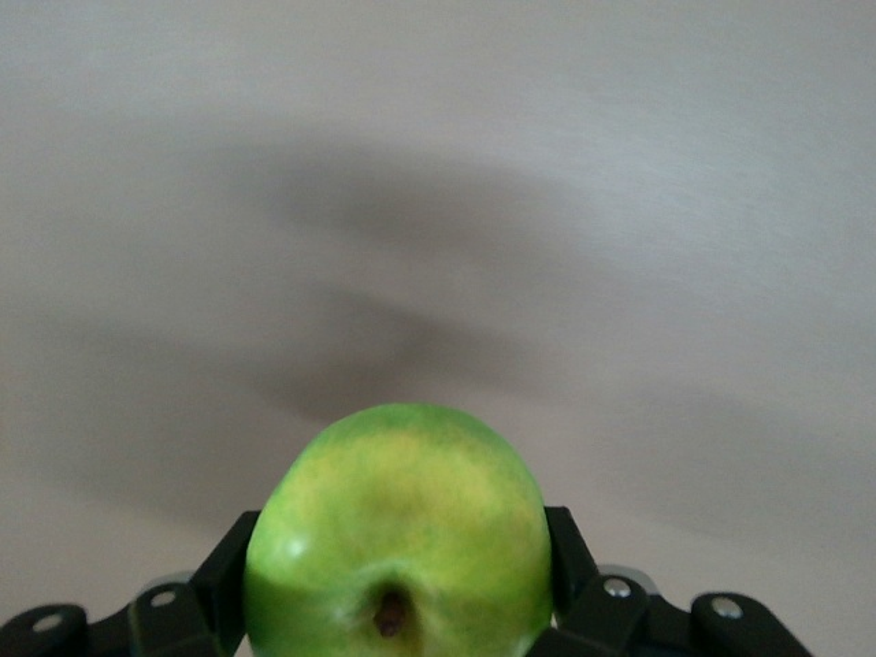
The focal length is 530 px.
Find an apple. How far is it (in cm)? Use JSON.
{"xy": [400, 541], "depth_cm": 11.2}
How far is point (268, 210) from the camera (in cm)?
28.8
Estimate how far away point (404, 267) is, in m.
0.29
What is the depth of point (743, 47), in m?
0.23
